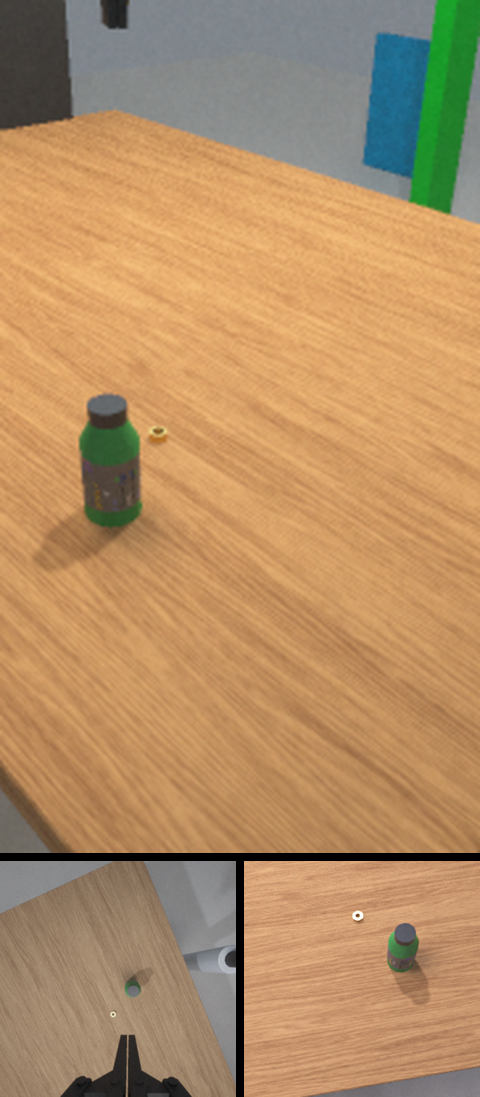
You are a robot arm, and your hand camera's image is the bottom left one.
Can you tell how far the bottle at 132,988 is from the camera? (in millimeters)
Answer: 372 mm.
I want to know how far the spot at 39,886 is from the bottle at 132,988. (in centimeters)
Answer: 120.3 cm.
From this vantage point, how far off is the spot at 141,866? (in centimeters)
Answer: 43.8 cm.
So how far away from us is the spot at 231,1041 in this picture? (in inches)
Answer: 45.2 in.
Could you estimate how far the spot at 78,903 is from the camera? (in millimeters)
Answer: 458 mm.
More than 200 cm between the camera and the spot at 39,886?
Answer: No.
